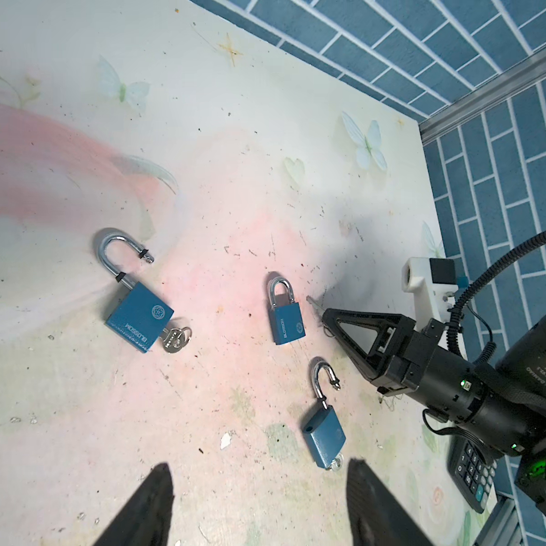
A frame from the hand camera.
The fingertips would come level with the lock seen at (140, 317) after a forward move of thirteen centimetres.
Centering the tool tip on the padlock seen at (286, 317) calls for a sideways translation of three centimetres right.
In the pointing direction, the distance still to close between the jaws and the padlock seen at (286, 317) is twenty centimetres.
